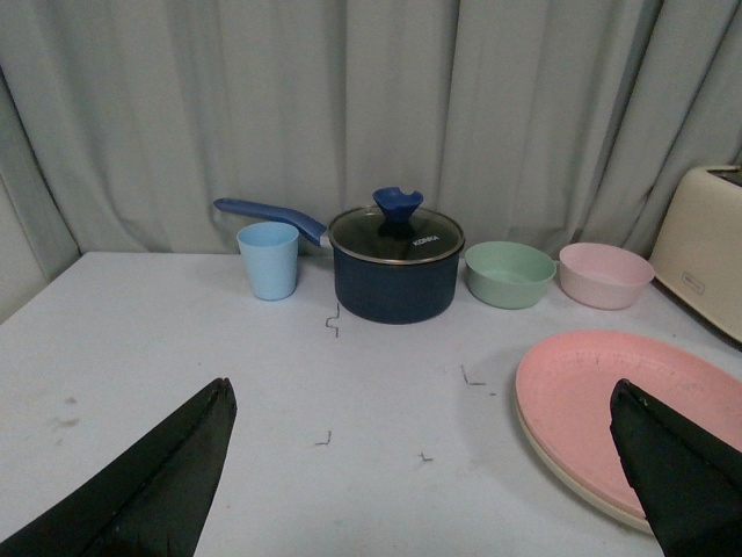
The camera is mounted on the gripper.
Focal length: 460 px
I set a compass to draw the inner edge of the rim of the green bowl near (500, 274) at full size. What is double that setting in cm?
approx. 10.7 cm
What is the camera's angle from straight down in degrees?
approx. 61 degrees
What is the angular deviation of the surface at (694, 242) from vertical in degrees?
approx. 2 degrees
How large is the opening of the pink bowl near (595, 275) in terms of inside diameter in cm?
approx. 10.9 cm
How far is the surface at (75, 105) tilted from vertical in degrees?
approx. 8 degrees
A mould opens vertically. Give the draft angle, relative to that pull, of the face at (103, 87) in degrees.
approx. 5 degrees
